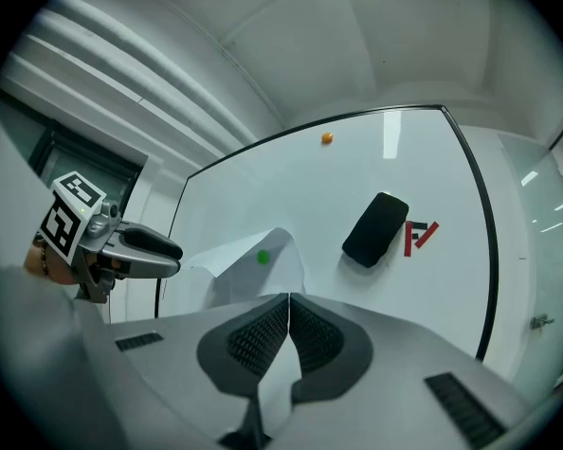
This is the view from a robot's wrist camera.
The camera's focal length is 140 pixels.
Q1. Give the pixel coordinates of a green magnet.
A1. 263,256

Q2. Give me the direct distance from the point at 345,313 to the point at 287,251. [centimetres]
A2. about 22.1 cm

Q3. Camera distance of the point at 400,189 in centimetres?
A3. about 20.0 cm

